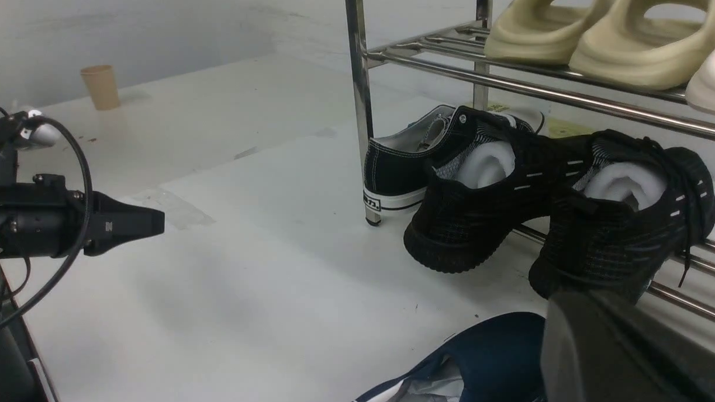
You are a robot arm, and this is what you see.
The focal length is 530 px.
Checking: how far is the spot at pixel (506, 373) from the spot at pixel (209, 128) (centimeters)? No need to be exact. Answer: It's about 79 cm.
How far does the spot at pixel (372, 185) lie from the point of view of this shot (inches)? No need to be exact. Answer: Looks like 23 in.
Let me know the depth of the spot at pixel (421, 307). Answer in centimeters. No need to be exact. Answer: It's 53 cm away.
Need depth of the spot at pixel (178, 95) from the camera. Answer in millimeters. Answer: 1200 mm or so.
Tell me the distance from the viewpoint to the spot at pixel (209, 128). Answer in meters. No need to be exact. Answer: 1.01 m, roughly.
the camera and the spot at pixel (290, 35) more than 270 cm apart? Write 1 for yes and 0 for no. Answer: 0
